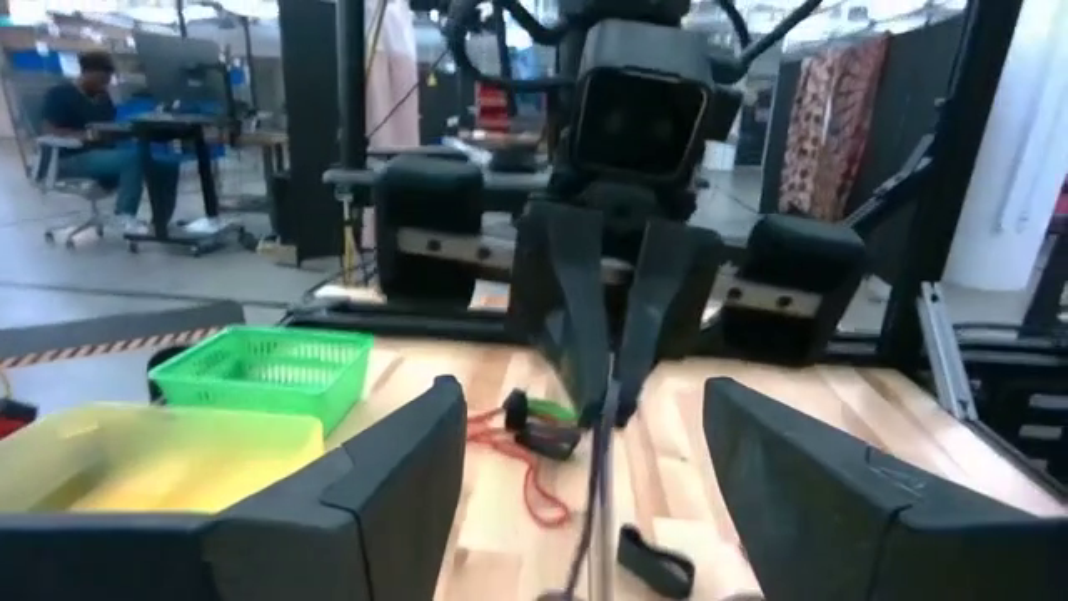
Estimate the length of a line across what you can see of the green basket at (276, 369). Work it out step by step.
Actual span ≈ 15.7 cm
Opposite edges: (180, 353), (362, 386)
Span in pixels = √((362 - 180)² + (386 - 353)²) = 185 px
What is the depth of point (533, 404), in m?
0.506
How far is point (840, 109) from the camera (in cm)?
400.1
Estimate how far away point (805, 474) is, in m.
0.072
